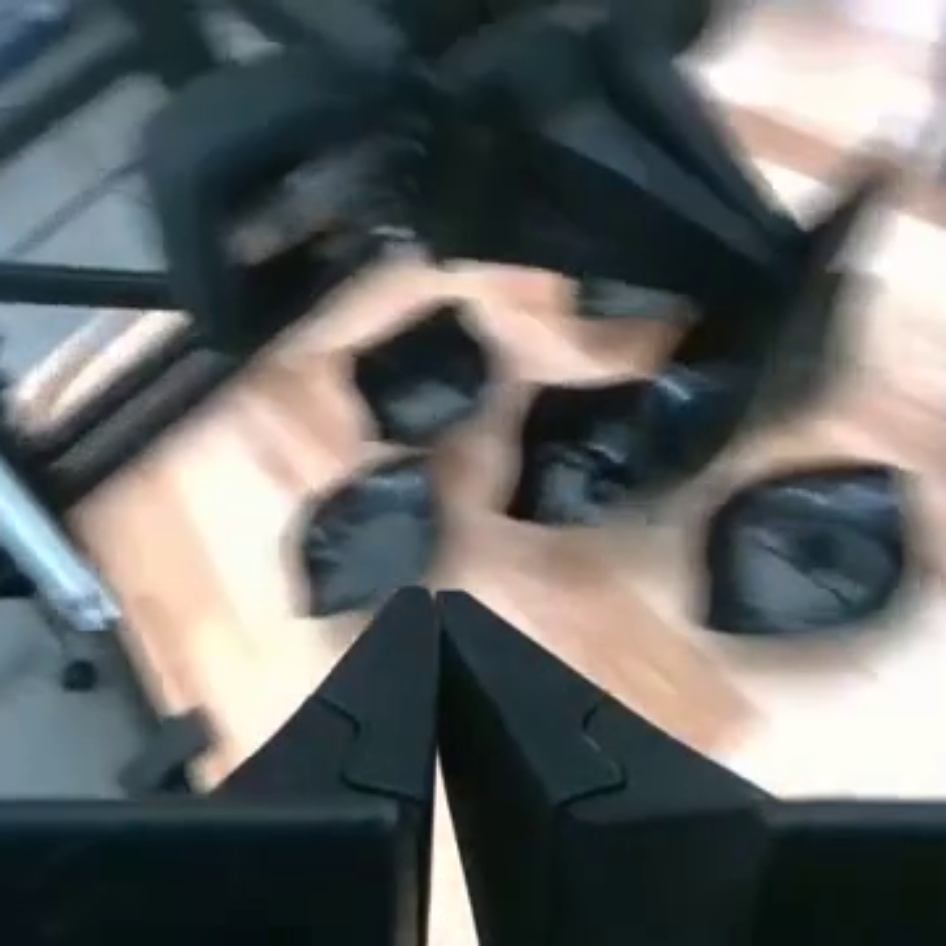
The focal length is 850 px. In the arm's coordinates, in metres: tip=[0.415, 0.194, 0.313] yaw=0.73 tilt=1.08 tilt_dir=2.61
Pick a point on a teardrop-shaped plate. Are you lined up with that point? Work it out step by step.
Teardrop-shaped plate: at (371, 521)
Going straight down, the gripper lands at: (774, 938)
Gap right in the image ~ -0.150 m
Gap up in the image ~ 0.216 m
Image right, in the arm's axes = (cos(yaw), sin(yaw)) = (cos(0.73), sin(0.73)) = (0.745, 0.667)
Image up, in the arm's axes = (-sin(yaw), cos(yaw)) = (-0.667, 0.745)
Move = gap right * image right + gap up * image up = -0.150 * (0.745, 0.667) + 0.216 * (-0.667, 0.745) = (-0.256, 0.061) m
New position = tip + move = (0.415, 0.194) + (-0.256, 0.061) = (0.159, 0.255) m
Distance to move = sqrt((-0.256)**2 + 0.061**2) = 0.263 m
Lined up (within 0.02 m)? 0.263 >= 0.02, so no
